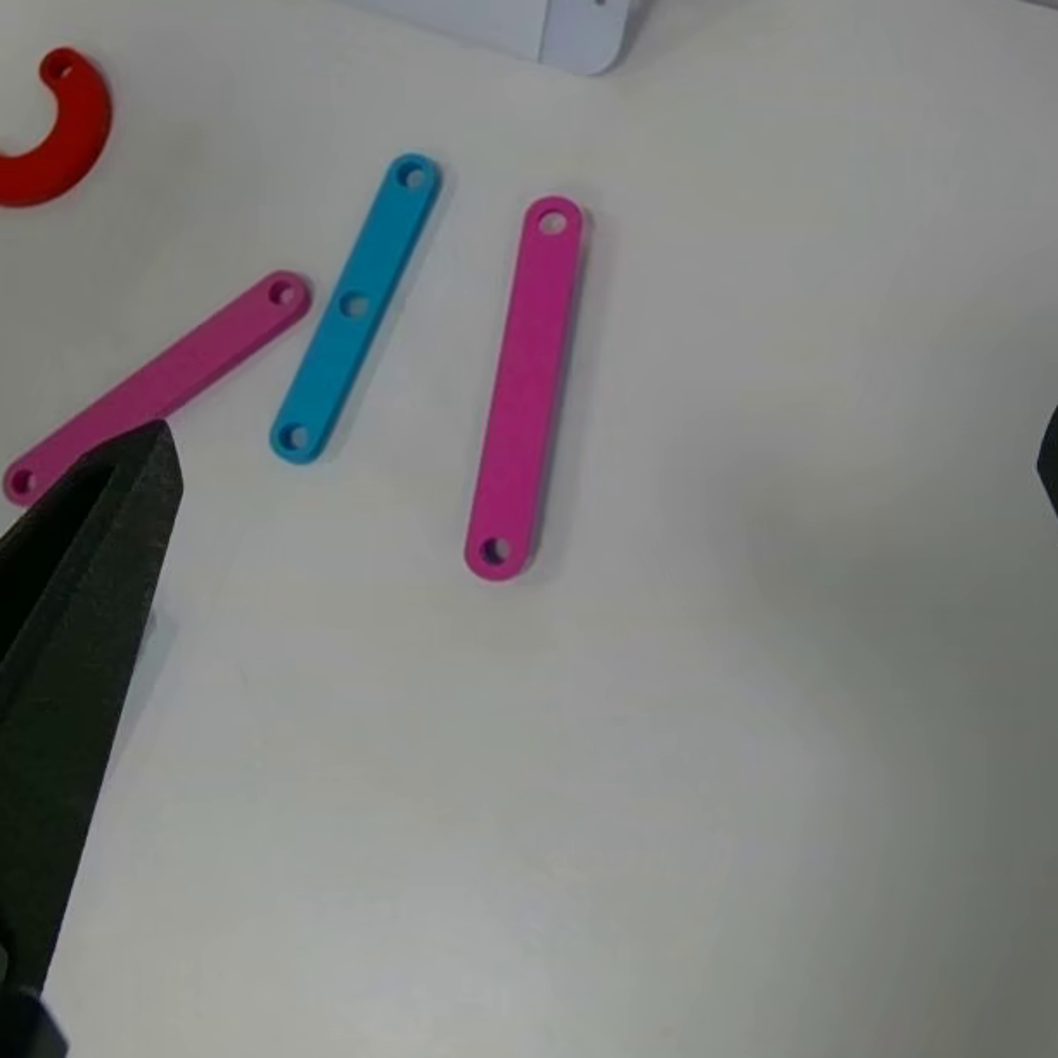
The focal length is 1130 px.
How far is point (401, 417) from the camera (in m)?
0.39
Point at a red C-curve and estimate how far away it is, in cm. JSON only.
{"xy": [21, 180], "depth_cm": 42.7}
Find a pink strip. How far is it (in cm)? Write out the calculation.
Pixel: (543, 289)
Edge pixels: (494, 579), (558, 195)
Apparent size = sqrt((558 - 494)^2 + (579 - 195)^2) = 389 px
Actual size: about 13.4 cm
Distance from the camera = focal length * actual size / apparent size = 1130 * 13.4 / 389 = 38.9 cm
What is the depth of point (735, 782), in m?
0.34
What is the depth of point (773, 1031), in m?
0.33
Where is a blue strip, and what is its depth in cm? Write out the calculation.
Pixel: (367, 284)
Edge pixels: (288, 461), (423, 157)
Apparent size = sqrt((423 - 288)^2 + (461 - 157)^2) = 333 px
Actual size: about 12.0 cm
Distance from the camera = focal length * actual size / apparent size = 1130 * 12.0 / 333 = 40.7 cm
